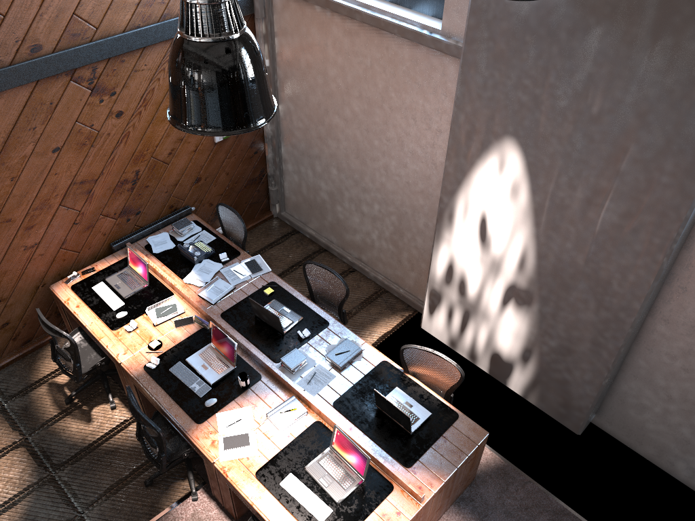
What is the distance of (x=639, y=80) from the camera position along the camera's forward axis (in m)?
3.70

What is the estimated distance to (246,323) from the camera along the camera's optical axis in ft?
18.7

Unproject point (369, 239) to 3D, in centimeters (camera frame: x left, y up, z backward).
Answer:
(-26, 24, -702)

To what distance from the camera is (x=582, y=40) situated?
3.83 metres

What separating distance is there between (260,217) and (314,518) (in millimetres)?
4498

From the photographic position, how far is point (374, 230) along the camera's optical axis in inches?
270

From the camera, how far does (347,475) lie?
4.57 m

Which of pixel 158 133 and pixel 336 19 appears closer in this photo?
pixel 336 19

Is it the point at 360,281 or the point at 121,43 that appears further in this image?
the point at 360,281

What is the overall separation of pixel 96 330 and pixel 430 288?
3.25 metres

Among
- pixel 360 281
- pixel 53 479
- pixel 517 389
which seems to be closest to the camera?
pixel 53 479

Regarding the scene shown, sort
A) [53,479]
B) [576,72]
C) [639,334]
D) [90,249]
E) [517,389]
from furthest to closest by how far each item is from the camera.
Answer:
[90,249] → [517,389] → [53,479] → [639,334] → [576,72]

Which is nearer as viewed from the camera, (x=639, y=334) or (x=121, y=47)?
(x=639, y=334)

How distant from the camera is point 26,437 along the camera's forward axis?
18.4 ft

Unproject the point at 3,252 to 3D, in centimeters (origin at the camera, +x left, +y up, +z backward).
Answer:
(323, 7, -564)

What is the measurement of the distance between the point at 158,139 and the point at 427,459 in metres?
4.14

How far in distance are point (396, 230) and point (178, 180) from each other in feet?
8.20

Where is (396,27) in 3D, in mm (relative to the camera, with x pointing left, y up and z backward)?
(-418, 2006, -5179)

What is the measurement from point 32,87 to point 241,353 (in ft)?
9.50

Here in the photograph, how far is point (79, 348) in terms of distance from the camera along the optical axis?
5.82 metres

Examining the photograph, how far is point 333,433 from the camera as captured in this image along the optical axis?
4.65 m

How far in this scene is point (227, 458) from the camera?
184 inches

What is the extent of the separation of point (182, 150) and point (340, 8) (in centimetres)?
232
